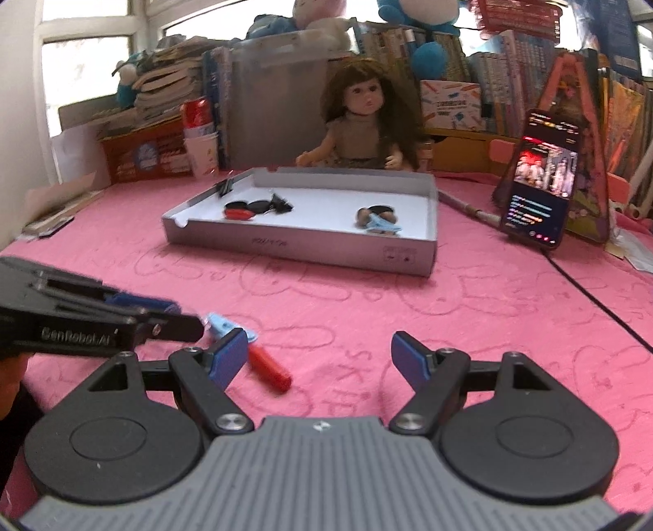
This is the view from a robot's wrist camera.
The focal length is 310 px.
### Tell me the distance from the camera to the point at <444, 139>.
roughly 522 millimeters

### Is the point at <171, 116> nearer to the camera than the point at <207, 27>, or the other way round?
the point at <171, 116>

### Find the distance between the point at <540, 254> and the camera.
roughly 282 millimeters

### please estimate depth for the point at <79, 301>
roughly 112 millimeters

